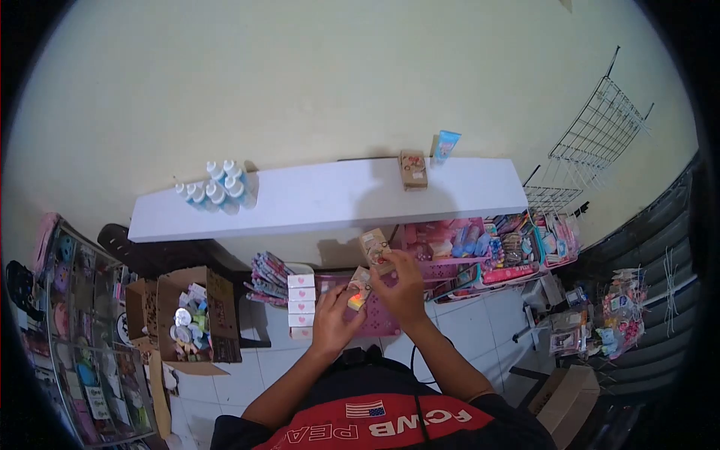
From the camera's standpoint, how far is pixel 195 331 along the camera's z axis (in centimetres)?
70.6

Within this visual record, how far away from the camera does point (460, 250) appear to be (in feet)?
2.157

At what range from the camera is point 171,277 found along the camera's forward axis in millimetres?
777

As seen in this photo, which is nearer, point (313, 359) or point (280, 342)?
point (313, 359)

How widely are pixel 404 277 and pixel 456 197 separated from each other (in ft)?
0.747

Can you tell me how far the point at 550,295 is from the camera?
1.144 m

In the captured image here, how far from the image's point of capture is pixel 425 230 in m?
0.693

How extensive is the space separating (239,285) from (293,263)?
521mm

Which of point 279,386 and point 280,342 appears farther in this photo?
point 280,342

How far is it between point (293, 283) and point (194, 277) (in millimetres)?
735

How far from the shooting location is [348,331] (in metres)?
0.407

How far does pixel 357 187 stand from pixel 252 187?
244 mm

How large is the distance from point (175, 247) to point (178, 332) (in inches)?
15.97

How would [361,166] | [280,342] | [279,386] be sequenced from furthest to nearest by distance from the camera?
[280,342] → [361,166] → [279,386]

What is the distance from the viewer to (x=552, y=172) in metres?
0.586

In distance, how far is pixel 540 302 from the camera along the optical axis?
120.4 cm

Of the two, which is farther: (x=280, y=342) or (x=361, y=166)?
(x=280, y=342)

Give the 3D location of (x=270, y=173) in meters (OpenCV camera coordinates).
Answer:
(-0.209, -0.115, 0.539)

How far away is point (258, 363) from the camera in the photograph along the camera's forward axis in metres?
1.118

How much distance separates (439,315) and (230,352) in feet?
4.065

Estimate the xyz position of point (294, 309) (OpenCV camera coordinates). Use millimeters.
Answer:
(-144, 216, 512)

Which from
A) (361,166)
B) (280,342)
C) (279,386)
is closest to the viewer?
(279,386)

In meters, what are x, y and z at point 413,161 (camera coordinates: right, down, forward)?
(0.128, -0.127, 0.485)
